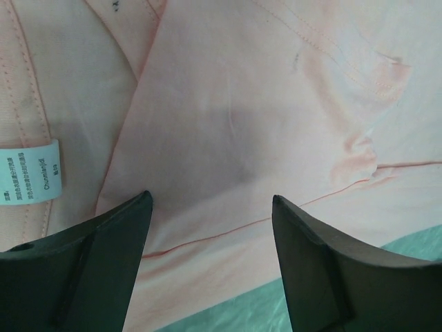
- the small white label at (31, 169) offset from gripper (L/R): left by 8 cm
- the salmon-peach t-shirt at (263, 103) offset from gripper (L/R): right by 3 cm
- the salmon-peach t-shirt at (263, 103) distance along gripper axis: 5 cm
